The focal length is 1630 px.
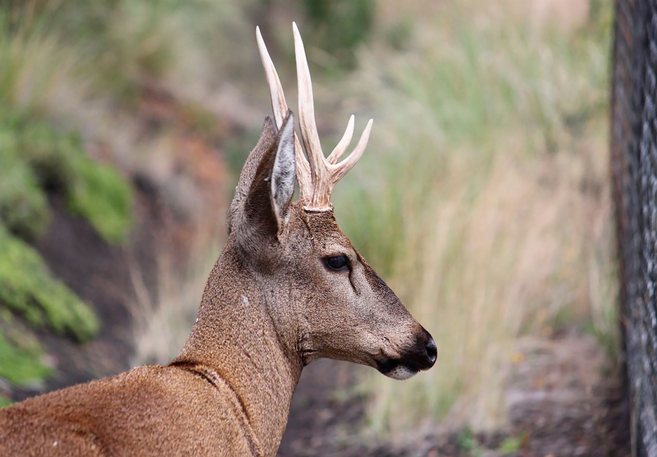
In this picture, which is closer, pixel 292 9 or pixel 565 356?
pixel 565 356

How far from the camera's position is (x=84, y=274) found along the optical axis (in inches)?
634

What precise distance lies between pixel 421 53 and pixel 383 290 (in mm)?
17975

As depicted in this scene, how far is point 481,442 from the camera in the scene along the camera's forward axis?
1080cm

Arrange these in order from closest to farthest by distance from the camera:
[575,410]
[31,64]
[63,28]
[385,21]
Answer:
[575,410]
[31,64]
[63,28]
[385,21]

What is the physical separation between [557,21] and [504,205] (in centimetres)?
850

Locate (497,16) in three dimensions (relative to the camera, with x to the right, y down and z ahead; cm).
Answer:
(238, -298, 2295)

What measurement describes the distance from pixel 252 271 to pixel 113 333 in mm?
8527

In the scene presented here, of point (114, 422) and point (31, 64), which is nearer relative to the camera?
point (114, 422)

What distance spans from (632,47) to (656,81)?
1.84 meters

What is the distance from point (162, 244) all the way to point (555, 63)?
544 cm

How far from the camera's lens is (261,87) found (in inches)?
1373

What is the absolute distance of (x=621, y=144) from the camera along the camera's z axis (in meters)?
10.1

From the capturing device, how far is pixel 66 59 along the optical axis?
19484 mm

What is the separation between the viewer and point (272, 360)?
21.0 ft

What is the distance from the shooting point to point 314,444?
11812 mm

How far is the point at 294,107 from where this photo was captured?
25.0m

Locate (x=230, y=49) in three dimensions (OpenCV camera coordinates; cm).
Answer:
(-210, -384, 3500)

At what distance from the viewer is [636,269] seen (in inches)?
328

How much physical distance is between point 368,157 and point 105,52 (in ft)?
16.3

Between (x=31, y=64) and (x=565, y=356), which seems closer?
(x=565, y=356)

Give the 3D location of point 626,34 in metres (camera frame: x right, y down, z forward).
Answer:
(1.74, -1.13, 9.51)

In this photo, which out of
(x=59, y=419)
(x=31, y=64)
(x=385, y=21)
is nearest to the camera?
(x=59, y=419)
